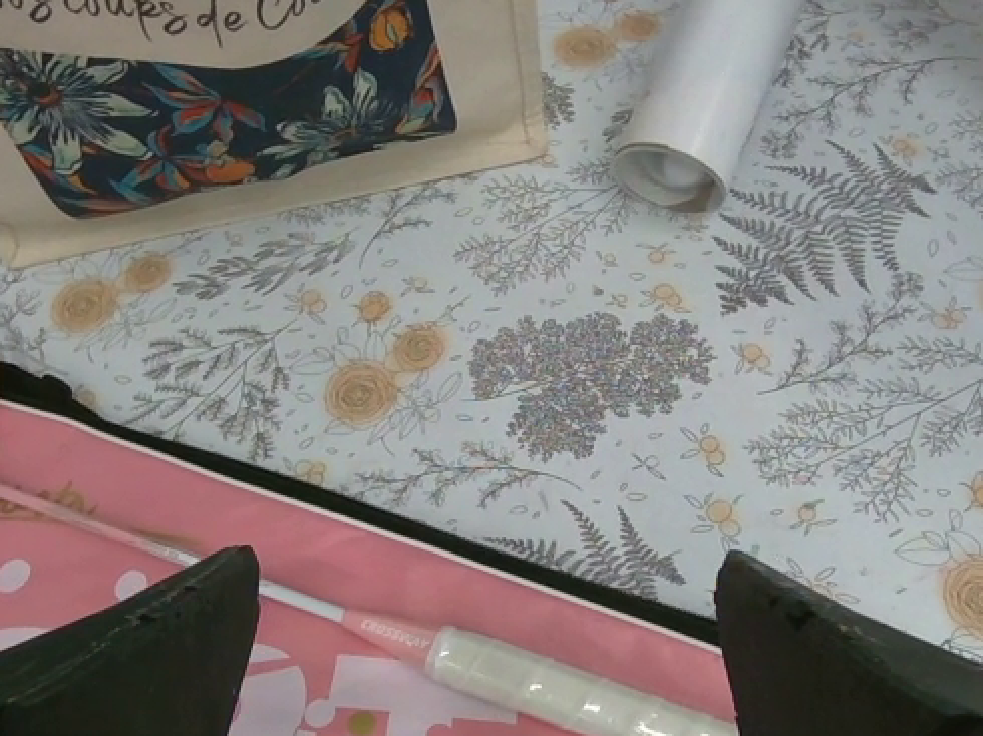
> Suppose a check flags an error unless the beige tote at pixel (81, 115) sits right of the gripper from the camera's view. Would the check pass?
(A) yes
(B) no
B
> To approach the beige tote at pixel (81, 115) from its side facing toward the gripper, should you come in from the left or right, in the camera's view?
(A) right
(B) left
A
